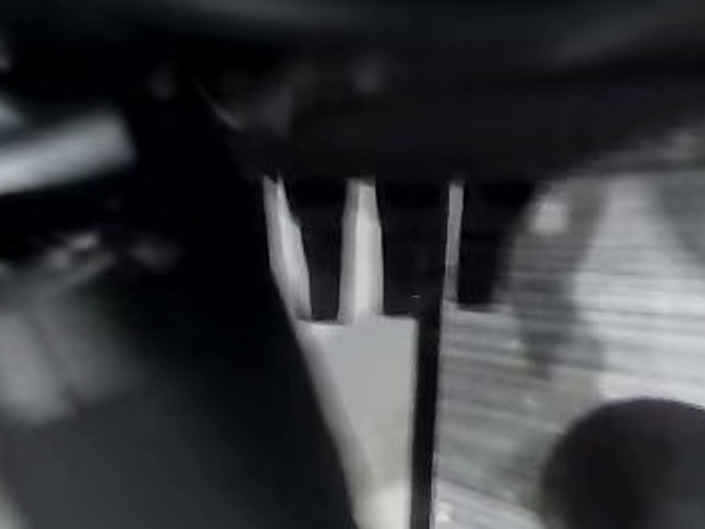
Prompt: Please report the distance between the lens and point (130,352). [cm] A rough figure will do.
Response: I'd say 6 cm.

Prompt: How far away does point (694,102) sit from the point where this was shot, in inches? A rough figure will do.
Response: The camera is 3 in from point (694,102).

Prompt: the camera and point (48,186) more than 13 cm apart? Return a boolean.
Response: false

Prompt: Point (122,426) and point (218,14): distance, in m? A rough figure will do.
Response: I get 0.04 m.

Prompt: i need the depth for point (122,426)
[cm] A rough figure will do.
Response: 6 cm, roughly.

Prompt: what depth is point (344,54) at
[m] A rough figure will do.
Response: The depth is 0.07 m.

